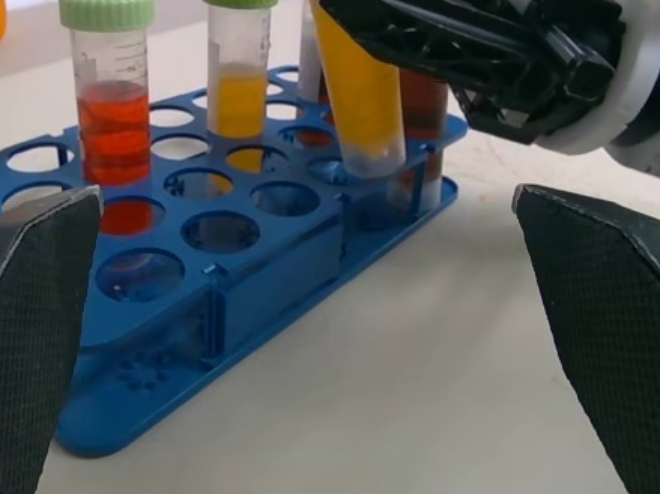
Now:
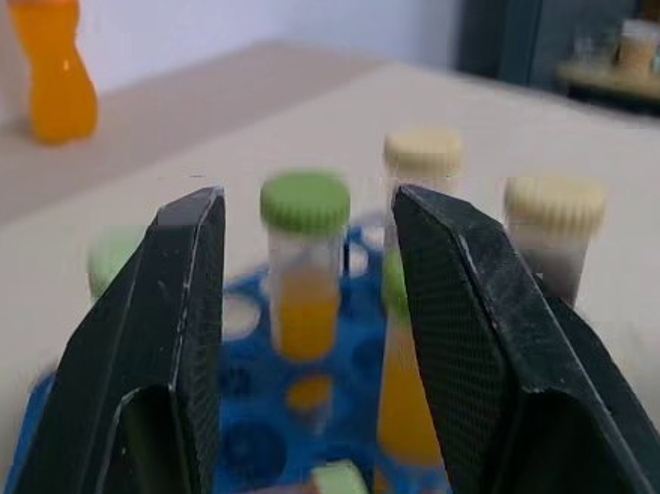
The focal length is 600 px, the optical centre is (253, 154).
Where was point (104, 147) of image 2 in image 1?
[15, 48]
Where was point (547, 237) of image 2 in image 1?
hidden
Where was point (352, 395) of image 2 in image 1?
[282, 156]
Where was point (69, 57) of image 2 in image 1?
out of view
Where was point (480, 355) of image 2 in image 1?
on the gripper
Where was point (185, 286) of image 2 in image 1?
on the gripper
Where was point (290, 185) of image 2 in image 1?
out of view
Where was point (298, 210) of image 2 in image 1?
out of view
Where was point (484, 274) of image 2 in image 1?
on the gripper
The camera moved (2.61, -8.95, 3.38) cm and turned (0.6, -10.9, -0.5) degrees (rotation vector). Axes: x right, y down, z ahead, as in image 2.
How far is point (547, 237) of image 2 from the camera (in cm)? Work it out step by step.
In image 1: hidden, so can't triangulate
Estimated depth: about 20.2 cm
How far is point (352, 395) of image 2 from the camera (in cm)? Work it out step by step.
In image 1: (282, 156)
Lens distortion: small
With the camera's turn undone = (282, 156) rotated by (-0.6, 10.9, 0.5) degrees = (399, 163)
Disparity in y = 163 - 395 = -232 px
Pixels from centre = 163 - 154 = 9 px
Depth = (focal length * move down - pixels from centre * move ahead) / disparity = (600 * (-8.95) - 9 * 3.38) / (-232) = (-5370 - 30.42) / (-232) = -5400.42 / (-232) = 23.3 cm
